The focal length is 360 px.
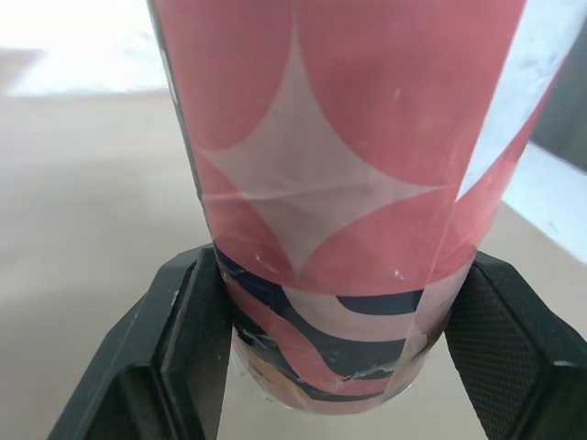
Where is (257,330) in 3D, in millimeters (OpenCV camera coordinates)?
(-8, 22, 72)

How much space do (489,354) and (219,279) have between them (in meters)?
0.055

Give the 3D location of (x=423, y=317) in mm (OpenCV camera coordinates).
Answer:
(24, 18, 68)

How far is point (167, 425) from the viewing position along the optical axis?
0.200 feet

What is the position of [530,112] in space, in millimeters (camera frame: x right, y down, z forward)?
(36, -17, 54)

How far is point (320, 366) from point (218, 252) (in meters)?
0.030

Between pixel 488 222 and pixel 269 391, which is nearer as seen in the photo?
pixel 488 222

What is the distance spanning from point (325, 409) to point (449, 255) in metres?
0.047

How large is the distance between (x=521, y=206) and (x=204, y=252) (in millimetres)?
249

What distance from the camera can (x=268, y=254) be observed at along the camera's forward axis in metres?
0.059

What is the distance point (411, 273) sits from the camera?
5.9cm

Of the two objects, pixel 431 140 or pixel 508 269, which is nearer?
pixel 431 140

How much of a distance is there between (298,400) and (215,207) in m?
0.050

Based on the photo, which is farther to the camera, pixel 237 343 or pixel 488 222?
pixel 237 343

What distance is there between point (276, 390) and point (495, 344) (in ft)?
0.157

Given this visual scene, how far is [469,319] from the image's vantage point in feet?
0.245

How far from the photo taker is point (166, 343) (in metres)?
0.059

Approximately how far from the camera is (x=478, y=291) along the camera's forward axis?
0.236ft

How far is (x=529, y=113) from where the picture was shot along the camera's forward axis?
0.178 feet

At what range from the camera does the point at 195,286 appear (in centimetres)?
6.9

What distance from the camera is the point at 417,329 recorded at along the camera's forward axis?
0.229 feet
